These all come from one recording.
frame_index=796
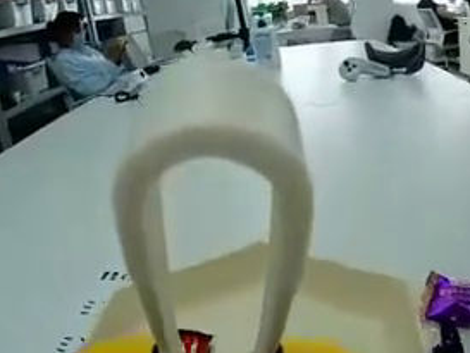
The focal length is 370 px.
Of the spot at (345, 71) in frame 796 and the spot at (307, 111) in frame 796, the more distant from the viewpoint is the spot at (345, 71) in frame 796.
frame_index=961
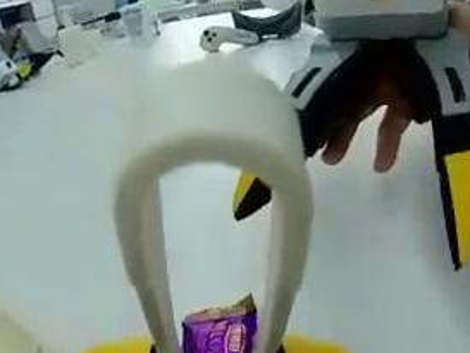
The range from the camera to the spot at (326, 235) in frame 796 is 32 cm.
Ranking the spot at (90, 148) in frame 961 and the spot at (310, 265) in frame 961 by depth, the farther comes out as the spot at (90, 148) in frame 961.
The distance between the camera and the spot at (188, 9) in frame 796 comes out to 480 cm.
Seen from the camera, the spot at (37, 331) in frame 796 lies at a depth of 24 cm.
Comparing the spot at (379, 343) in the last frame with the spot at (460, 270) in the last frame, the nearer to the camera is the spot at (379, 343) in the last frame.
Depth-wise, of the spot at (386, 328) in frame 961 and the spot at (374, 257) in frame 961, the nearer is the spot at (386, 328) in frame 961.
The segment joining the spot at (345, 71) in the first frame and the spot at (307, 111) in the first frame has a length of 26 cm.
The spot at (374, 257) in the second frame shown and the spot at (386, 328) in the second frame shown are 5 cm apart.
